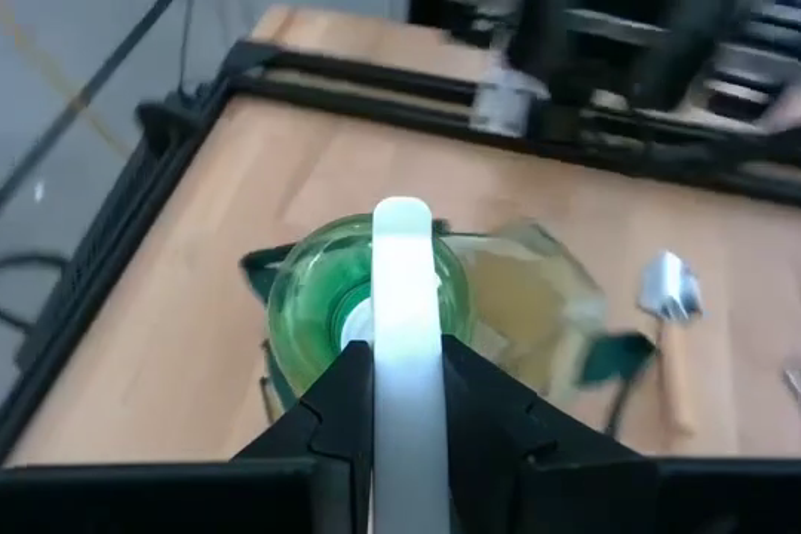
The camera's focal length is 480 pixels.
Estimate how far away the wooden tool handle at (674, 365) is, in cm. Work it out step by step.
Real size ≈ 9.1 cm
Edges: (669, 323), (682, 432)
Apparent size = √((682 − 669)² + (432 − 323)²) = 110 px
Distance from the camera = focal length × real size ÷ apparent size = 480 × 9.1 ÷ 110 = 39.7 cm
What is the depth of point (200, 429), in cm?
37.7
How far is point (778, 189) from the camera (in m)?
0.463
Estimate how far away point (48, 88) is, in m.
1.824
